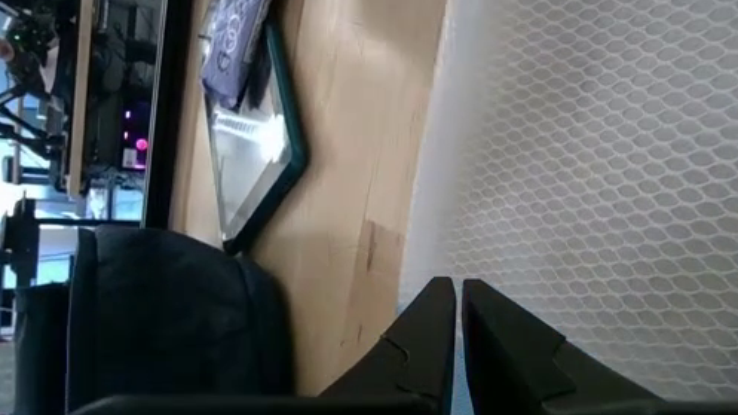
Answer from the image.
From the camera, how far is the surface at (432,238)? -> About 15.4 centimetres.
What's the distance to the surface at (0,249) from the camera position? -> About 301.0 centimetres.
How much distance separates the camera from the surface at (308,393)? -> About 22.5 centimetres.
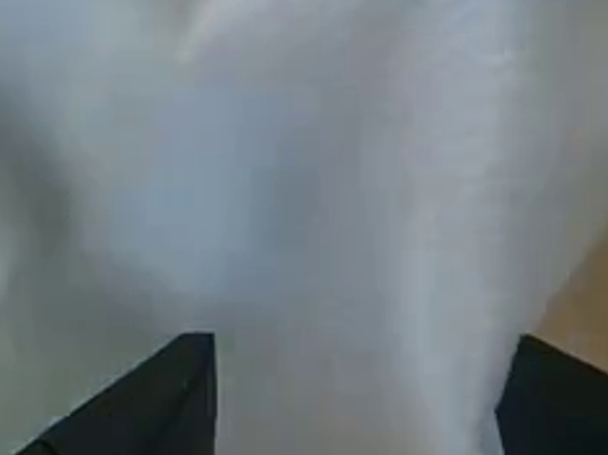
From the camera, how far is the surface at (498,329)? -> About 17.1 centimetres.
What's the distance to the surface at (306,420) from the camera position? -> About 17.0 centimetres.
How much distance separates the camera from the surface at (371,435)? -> About 16.6 centimetres.
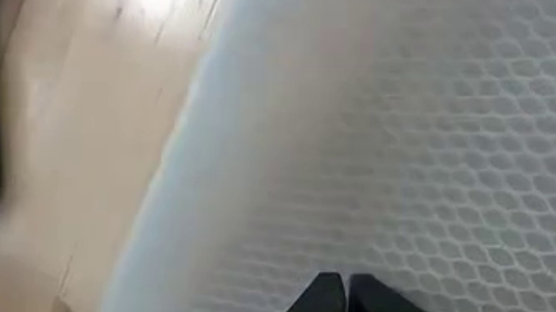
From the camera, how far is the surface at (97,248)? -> About 15.6 centimetres.
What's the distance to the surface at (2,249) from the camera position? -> About 18.7 centimetres.
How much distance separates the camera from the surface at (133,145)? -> About 15.6 centimetres.
